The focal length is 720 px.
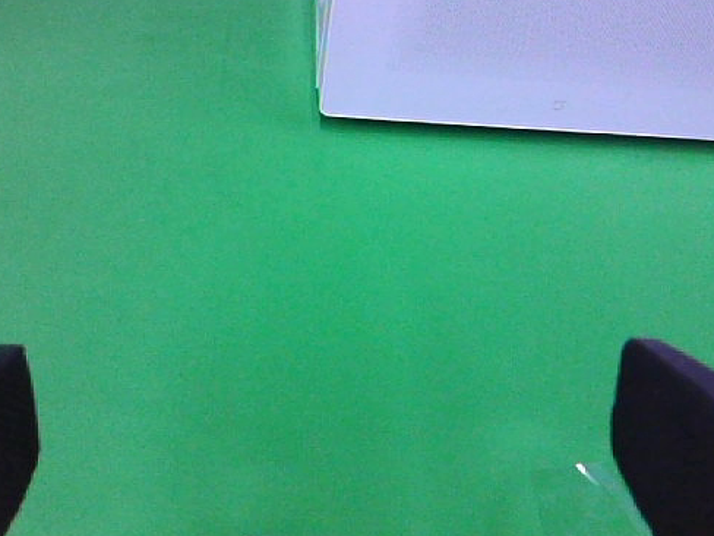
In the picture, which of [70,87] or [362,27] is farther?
[70,87]

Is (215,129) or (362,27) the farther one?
(215,129)

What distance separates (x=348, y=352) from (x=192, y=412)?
8.8 centimetres

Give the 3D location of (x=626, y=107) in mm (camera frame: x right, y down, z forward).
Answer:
(182, -109, 491)

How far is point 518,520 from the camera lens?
0.356m

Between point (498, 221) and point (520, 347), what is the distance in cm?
9.1

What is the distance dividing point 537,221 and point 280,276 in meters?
0.170

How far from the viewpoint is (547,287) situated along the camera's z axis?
438 millimetres

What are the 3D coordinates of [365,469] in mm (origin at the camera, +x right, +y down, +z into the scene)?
(4, 98, 364)

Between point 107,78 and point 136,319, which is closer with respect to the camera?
point 136,319

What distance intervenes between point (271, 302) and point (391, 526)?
0.448ft

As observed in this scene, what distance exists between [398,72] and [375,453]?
23.8 cm

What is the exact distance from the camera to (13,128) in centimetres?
48.5

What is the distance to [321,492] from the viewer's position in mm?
356

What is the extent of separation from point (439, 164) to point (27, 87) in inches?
11.93

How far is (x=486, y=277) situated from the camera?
0.439m

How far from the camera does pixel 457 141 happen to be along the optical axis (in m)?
0.508

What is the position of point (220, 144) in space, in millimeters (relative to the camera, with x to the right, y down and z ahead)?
(-94, -85, 490)

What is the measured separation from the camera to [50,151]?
0.474 meters

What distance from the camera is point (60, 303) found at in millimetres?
406

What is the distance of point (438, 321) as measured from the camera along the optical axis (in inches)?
16.44
